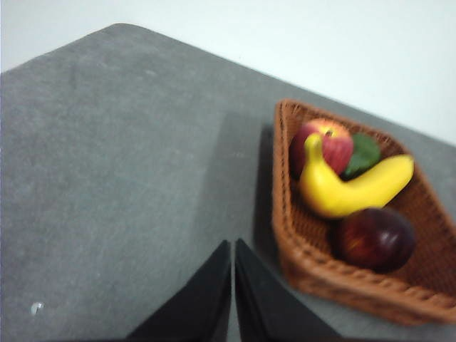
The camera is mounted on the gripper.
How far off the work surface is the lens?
The camera is at 0.213 metres.

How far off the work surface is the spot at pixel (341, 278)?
It's 0.056 metres up.

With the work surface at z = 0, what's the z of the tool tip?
The drop is 0.122 metres.

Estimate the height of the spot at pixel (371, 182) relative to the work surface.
Its height is 0.053 metres.

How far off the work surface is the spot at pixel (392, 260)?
It's 0.044 metres up.

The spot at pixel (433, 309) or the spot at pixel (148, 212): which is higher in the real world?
It's the spot at pixel (433, 309).

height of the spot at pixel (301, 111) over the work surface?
Its height is 0.056 metres.

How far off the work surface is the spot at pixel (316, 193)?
It's 0.051 metres up.

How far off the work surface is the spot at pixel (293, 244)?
Its height is 0.059 metres.

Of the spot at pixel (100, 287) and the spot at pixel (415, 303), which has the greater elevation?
The spot at pixel (415, 303) is higher.

